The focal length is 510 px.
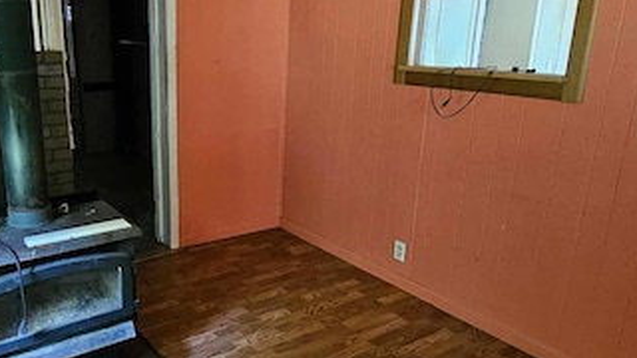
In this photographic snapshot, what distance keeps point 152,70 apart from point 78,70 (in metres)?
2.58

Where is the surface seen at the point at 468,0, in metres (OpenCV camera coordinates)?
(0.75, -0.95, 2.94)

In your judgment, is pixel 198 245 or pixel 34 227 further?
pixel 198 245

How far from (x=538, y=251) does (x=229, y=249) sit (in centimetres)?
179

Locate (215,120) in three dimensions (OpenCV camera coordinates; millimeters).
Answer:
(-696, -388, 3295)

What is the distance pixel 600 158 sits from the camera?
2287 mm

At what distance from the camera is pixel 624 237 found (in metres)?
2.27

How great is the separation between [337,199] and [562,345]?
4.65 feet

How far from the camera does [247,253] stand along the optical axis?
11.0ft

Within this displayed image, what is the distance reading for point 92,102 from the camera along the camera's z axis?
17.3 feet

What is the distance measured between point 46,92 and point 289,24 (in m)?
1.70

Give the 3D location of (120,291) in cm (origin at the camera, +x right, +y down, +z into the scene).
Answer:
(-80, 45, 192)

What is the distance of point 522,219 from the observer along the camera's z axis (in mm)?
2560

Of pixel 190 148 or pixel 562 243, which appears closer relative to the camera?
pixel 562 243

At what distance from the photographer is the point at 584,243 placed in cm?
238

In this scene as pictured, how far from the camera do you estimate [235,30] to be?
323cm

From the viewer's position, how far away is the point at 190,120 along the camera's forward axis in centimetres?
316

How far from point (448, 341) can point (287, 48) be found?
6.79 ft

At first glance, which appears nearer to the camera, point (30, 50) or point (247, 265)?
point (30, 50)

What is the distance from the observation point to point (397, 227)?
121 inches

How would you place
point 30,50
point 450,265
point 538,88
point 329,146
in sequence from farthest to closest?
point 329,146 → point 450,265 → point 538,88 → point 30,50

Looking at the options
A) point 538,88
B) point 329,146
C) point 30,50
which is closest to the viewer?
point 30,50

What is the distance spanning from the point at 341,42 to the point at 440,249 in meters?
1.32
